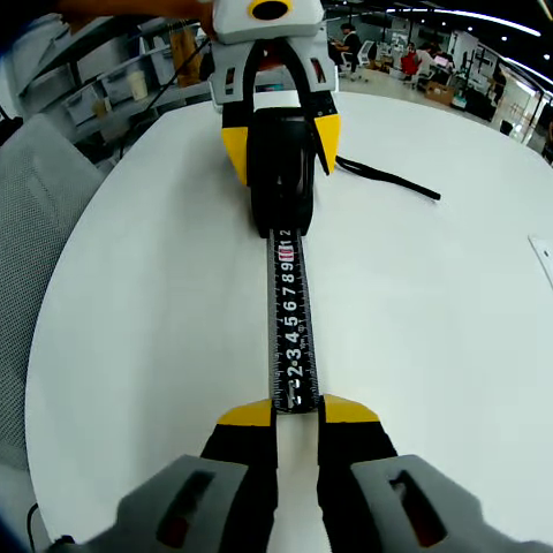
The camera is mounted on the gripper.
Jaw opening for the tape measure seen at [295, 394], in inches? 0.9 inches.
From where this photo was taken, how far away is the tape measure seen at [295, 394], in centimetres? 11.8 centimetres.
